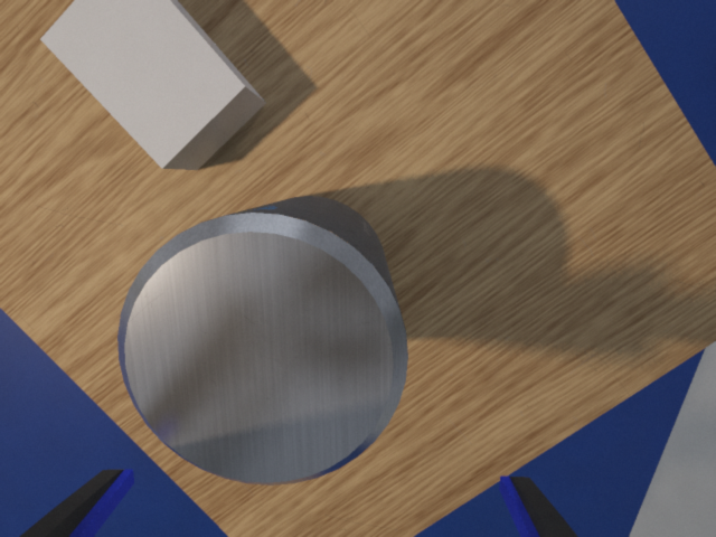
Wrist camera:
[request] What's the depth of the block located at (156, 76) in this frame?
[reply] 16.0 centimetres
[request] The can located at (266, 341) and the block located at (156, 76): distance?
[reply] 12.0 centimetres
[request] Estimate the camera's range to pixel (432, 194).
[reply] 20.3 centimetres
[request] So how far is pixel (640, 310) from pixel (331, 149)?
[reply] 17.4 centimetres
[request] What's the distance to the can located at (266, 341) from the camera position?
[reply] 10.2 centimetres
